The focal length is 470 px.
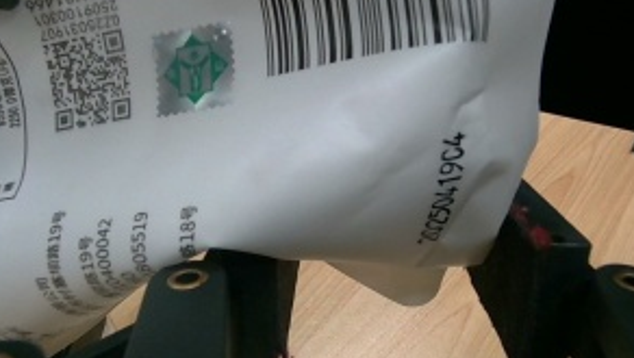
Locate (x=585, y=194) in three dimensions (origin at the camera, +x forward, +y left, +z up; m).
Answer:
(0.284, -0.166, -0.009)

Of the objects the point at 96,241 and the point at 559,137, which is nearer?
the point at 96,241

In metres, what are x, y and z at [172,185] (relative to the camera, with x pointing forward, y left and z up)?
(0.065, 0.020, -0.001)

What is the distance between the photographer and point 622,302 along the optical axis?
6.0 centimetres

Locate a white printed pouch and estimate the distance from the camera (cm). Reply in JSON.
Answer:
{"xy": [235, 100], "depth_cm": 6.4}

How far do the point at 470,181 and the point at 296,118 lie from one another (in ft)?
0.08

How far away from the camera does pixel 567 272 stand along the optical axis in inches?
2.69

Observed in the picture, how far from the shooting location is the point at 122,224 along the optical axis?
0.07 metres

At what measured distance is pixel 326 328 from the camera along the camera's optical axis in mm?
219

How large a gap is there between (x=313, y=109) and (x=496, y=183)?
0.092 ft

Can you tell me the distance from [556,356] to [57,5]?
90 mm

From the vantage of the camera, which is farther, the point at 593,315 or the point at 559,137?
the point at 559,137

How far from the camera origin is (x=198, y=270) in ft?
0.21

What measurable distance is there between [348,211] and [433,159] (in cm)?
1.3

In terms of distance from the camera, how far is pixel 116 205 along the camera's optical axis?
67mm

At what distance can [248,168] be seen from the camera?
0.06 m

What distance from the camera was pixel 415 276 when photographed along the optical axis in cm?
8.3
